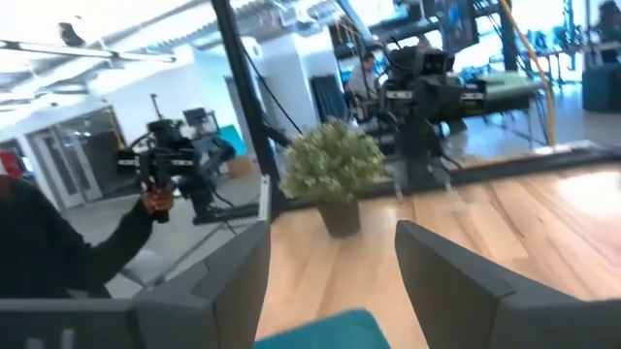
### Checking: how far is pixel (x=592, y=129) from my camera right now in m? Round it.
Approximately 3.3 m

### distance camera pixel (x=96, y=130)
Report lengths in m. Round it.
Approximately 4.7 m

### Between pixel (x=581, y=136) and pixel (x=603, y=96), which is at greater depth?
Pixel (x=603, y=96)

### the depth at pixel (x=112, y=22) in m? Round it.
Approximately 4.2 m

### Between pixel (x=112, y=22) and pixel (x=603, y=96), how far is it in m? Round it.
Approximately 6.4 m

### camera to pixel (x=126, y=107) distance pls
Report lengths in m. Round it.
Approximately 4.7 m

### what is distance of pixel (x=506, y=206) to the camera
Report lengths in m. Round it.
Approximately 0.6 m

